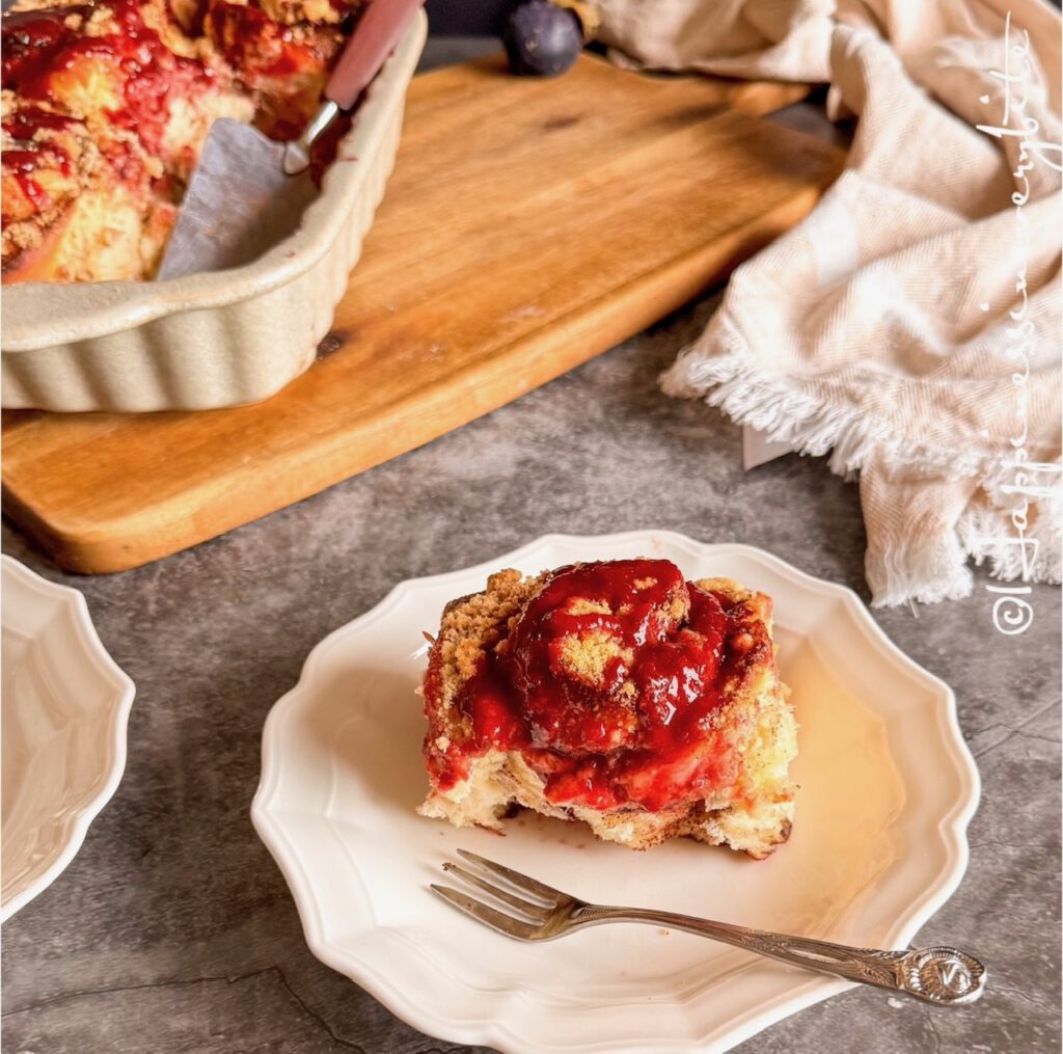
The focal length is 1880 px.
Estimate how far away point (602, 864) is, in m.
0.528
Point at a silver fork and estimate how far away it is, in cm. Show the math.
Position in the image: (793, 951)
Endpoints: (432, 887), (984, 984)
Size in the image = √((984 − 432)² + (984 − 887)²) = 560 px
Actual size ≈ 14.3 cm
Distance = focal length × actual size / size in the image = 1880 × 14.3 / 560 = 48.0 cm
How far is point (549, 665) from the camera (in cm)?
50.6
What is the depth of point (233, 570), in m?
0.639
